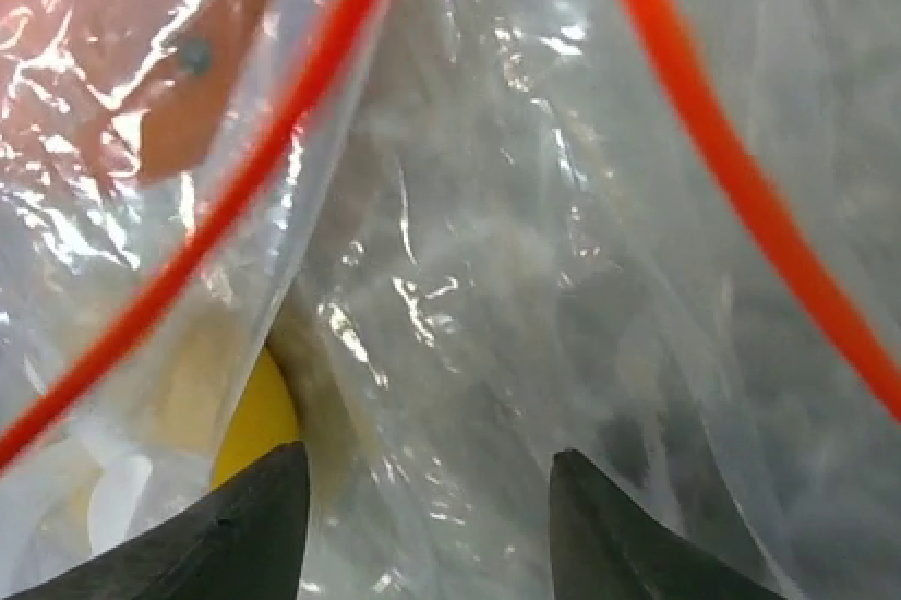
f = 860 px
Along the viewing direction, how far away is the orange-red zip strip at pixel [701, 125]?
11.2 centimeters
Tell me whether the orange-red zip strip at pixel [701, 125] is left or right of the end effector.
Right
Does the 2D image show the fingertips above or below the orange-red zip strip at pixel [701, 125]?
Below
